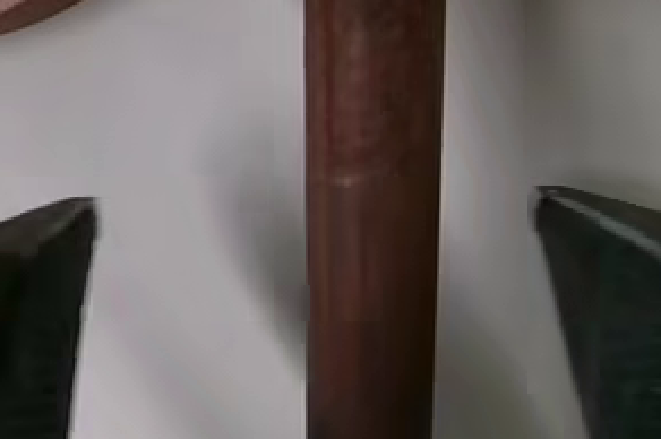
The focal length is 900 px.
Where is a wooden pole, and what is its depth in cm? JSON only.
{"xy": [376, 256], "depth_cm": 8.0}
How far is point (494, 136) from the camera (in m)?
0.113
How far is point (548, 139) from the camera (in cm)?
11.1
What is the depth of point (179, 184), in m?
0.135
